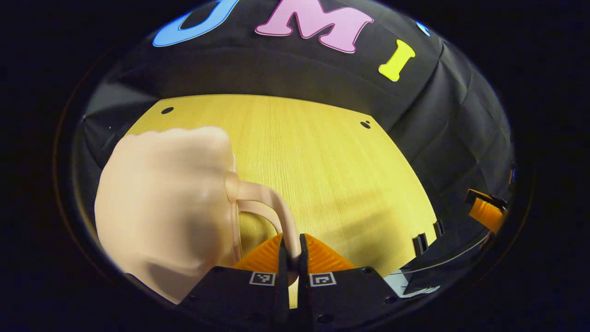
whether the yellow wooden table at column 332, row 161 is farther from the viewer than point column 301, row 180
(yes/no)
Yes.

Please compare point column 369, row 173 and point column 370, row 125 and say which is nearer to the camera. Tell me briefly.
Looks like point column 369, row 173.

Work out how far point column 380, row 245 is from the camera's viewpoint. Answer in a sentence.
Its depth is about 28.1 cm.

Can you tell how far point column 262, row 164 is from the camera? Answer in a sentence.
I'd say 34.7 cm.

